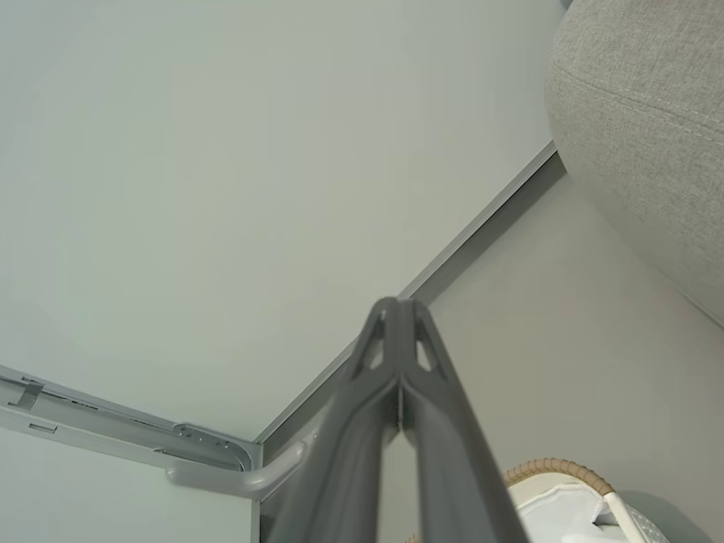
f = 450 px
The distance between the lens and the spot at 460,51 is 21.9 inches.
The spot at 4,523 has a depth from the camera of 22.0 inches.
Comparing how far the spot at 672,227 and the spot at 4,438 are from the camera, the farther is the spot at 4,438.
Seen from the camera, the spot at 503,321 lies at a depth of 25.9 inches.
Taking depth into account, the spot at 503,321 and the spot at 4,523 are 27.8 inches apart.
The depth at the spot at 153,459 is 29.3 inches.
From where the picture was taken, the spot at 533,192 is about 28.9 inches away.
